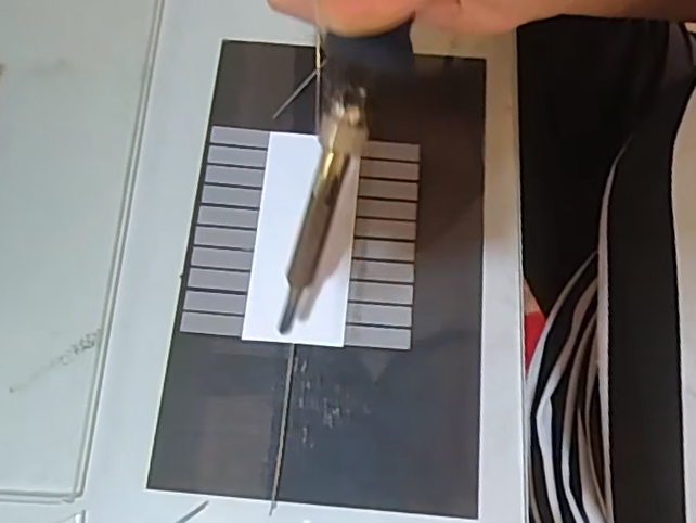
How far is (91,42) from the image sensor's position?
266 millimetres

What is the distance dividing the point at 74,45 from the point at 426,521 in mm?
222

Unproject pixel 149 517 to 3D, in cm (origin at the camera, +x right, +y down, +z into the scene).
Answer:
(-6.4, 8.2, 21.4)

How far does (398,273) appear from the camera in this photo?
237 mm

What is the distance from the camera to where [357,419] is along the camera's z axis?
0.732ft

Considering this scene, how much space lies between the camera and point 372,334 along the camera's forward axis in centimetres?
22.9

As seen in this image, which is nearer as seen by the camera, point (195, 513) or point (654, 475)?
point (195, 513)

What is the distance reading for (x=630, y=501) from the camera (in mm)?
372

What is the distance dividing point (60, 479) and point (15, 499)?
0.048 feet

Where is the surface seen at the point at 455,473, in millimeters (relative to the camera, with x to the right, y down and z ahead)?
(35, 69, 218)

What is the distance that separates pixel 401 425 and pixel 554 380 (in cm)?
19.1

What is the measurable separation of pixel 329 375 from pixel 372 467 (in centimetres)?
3.3

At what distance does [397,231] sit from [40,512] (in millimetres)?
150

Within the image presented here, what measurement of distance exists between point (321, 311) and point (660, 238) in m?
0.249

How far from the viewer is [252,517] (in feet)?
0.704

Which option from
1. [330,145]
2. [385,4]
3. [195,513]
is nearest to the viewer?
[385,4]

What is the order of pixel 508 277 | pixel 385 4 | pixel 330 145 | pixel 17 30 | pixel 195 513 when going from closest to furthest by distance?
pixel 385 4 → pixel 330 145 → pixel 195 513 → pixel 508 277 → pixel 17 30

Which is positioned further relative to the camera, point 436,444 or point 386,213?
point 386,213

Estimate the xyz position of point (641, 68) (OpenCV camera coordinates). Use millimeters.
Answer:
(157, -103, 358)

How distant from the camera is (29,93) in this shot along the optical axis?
0.851 feet

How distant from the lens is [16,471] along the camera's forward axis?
0.216 meters

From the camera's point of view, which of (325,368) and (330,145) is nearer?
(330,145)

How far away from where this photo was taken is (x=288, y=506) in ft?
0.708
